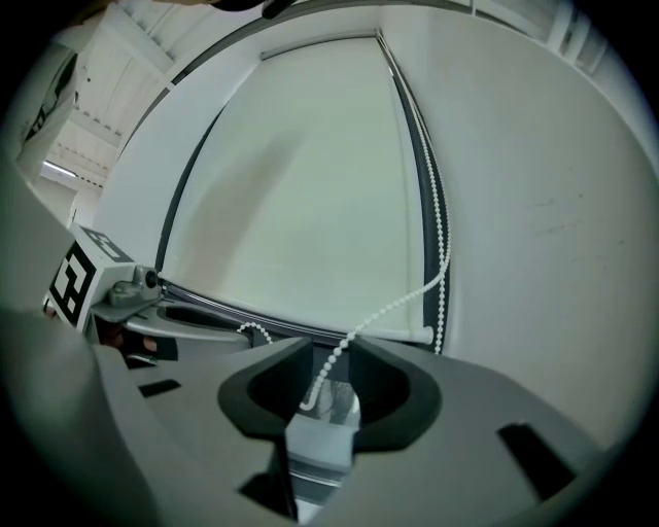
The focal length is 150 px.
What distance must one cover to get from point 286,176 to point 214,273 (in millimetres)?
265

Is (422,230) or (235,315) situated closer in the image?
(422,230)

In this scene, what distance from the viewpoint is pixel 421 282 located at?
209mm

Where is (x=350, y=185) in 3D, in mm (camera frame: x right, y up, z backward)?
(38, 136, -267)

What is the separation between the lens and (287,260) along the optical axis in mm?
263

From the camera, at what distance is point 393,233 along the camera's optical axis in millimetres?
235

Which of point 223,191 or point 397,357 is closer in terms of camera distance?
point 397,357

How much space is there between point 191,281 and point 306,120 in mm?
518

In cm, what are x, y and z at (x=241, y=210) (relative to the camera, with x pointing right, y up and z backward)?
(-19.8, 11.2, -31.2)

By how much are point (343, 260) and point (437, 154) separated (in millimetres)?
259

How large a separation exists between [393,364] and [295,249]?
9.12 inches

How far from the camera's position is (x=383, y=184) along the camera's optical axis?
25.5 centimetres

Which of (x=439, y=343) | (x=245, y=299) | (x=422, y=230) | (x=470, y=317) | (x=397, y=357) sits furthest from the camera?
(x=245, y=299)

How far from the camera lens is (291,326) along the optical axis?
0.266 meters

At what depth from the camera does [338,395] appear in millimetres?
234

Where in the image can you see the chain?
(396, 304)

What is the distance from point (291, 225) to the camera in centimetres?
27.5

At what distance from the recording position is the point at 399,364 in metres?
0.061
